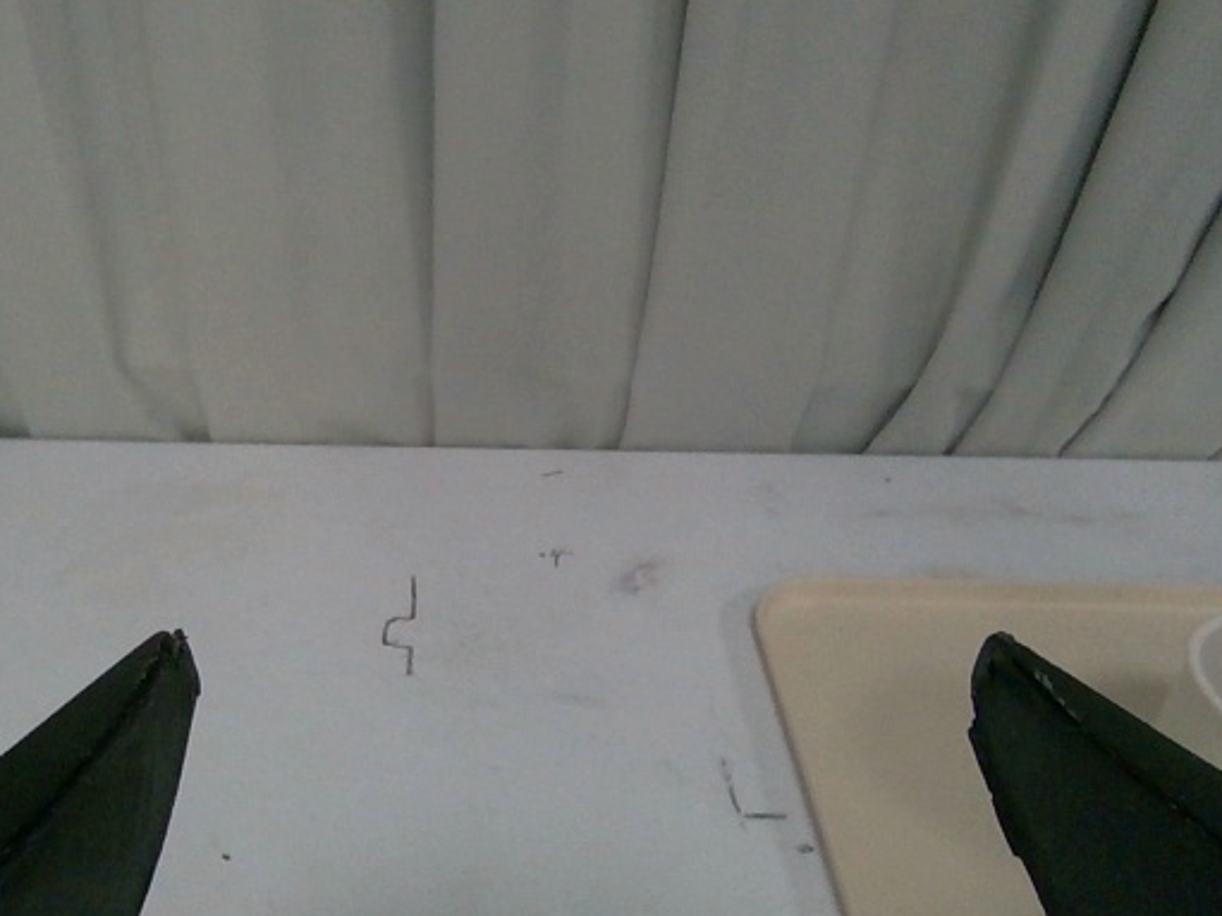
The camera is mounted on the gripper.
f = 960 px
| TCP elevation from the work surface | 25.2 centimeters |
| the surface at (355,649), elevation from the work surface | 0.0 centimeters |
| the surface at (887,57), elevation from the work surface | 24.9 centimeters |
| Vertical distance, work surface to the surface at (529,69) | 24.2 centimeters |
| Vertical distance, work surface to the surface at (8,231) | 15.7 centimeters |
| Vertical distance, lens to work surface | 32.2 centimeters |
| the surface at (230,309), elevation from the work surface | 10.9 centimeters |
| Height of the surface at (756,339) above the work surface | 9.2 centimeters |
